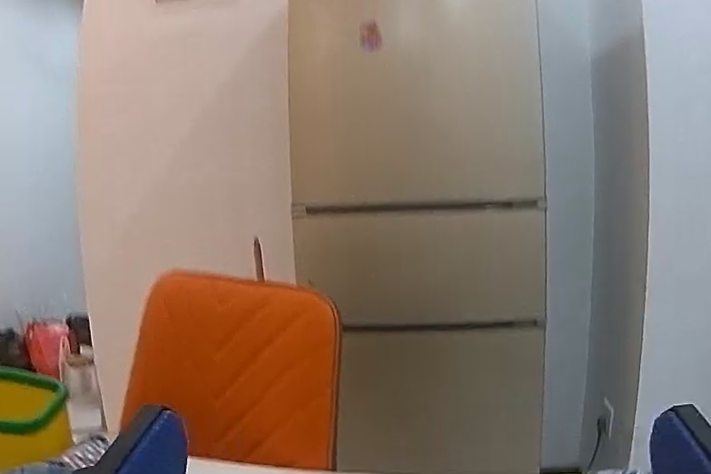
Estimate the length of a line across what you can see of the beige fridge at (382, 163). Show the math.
Actual size ≈ 50.7 cm
Opposite edges: (291, 167), (543, 157)
Size in the image = √((543 − 291)² + (167 − 157)²) = 252 px
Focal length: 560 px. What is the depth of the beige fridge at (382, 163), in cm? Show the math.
Distance from the camera = focal length × actual size ÷ size in the image = 560 × 50.7 ÷ 252 = 112.7 cm
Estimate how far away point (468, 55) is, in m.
1.07
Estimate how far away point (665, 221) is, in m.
1.16
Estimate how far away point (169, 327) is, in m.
0.68
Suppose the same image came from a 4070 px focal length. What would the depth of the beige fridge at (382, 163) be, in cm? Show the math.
Distance from the camera = focal length × actual size ÷ size in the image = 4070 × 50.7 ÷ 252 = 818.8 cm
